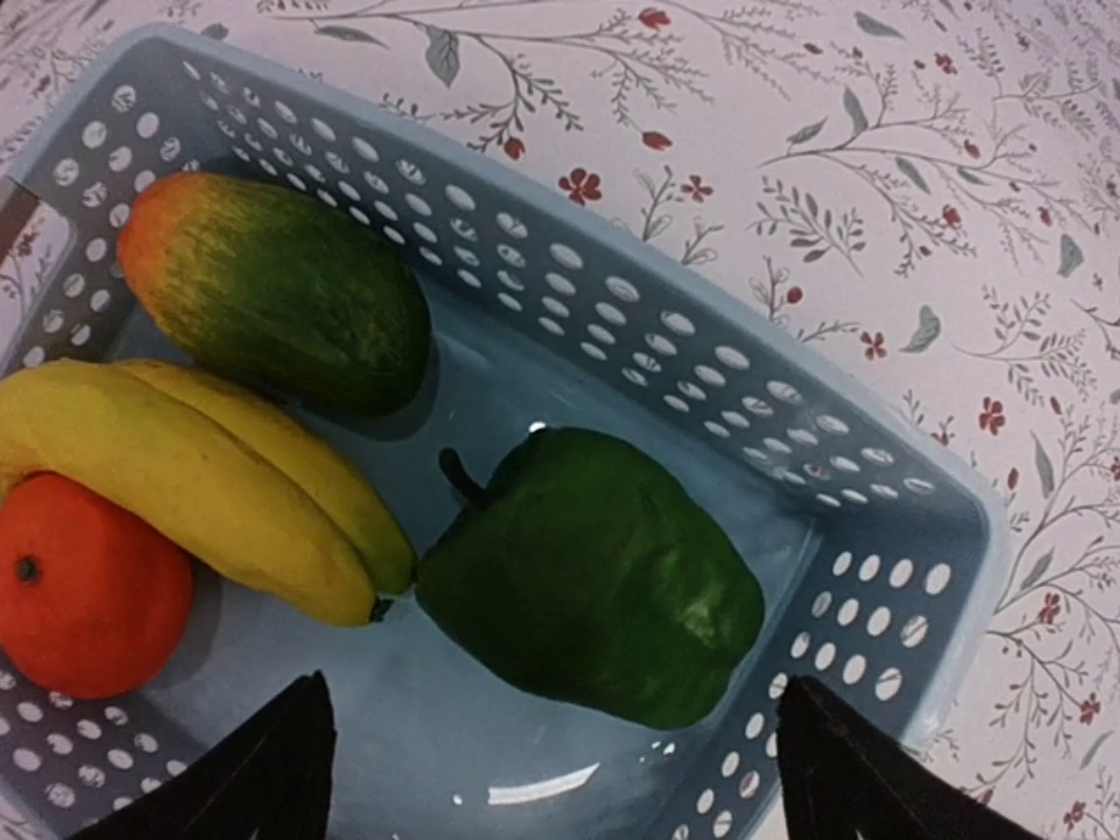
Q1. Can I get the width of the green pepper? Reply in plain English.
A1. 62 mm, roughly.

Q2. Which is at a greater distance from the camera, the banana located at column 83, row 420 or the basket? Reply in plain English.
A2. Farther: the basket

Q3. How much distance separates the camera from the green pepper? Reply in plain English.
A3. The camera is 127 mm from the green pepper.

